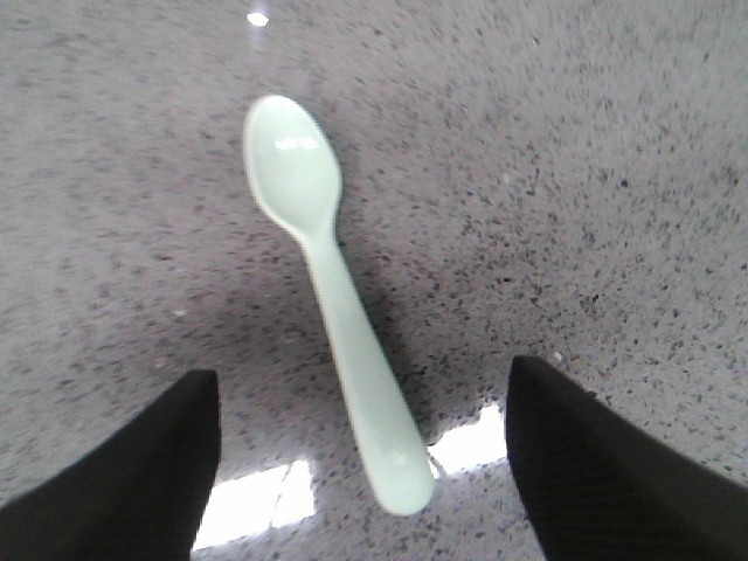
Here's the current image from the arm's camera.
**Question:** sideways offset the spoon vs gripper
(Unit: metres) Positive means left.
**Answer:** +0.009

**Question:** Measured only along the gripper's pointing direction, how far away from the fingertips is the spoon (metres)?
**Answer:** 0.094

